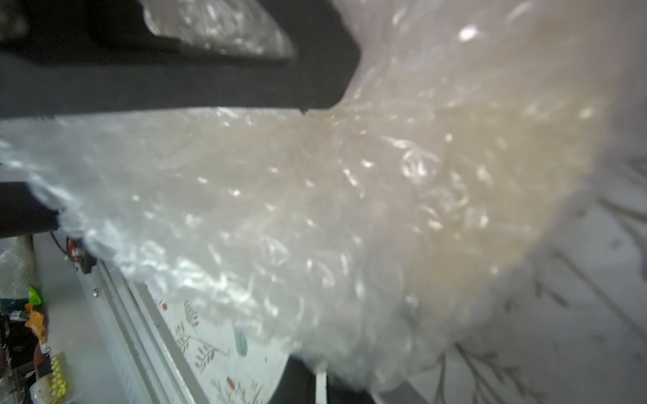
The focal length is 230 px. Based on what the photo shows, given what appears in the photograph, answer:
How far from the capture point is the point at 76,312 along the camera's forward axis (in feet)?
1.148

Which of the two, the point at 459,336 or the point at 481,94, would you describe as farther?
the point at 459,336

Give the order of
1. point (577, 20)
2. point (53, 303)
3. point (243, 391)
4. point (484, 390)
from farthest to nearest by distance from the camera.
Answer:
point (53, 303) → point (243, 391) → point (484, 390) → point (577, 20)

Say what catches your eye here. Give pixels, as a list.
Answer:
- wrapped plate [402,195]

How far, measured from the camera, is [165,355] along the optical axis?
195 mm

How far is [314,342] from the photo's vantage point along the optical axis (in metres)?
0.078

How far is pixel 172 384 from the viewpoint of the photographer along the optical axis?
0.193 meters

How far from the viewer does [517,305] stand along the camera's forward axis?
0.212 feet

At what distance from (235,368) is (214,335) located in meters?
0.024

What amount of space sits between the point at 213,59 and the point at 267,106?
0.61 inches

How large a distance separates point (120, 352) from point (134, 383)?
0.039 metres

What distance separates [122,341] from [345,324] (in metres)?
0.295

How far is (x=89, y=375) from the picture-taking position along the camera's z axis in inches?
13.44

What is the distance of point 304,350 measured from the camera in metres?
0.072

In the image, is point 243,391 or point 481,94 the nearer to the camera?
point 481,94

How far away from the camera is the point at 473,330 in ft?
0.234

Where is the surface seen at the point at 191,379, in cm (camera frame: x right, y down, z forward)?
(-10.0, 13.1, 17.4)

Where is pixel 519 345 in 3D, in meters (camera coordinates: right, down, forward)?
(0.058, 0.040, 0.066)
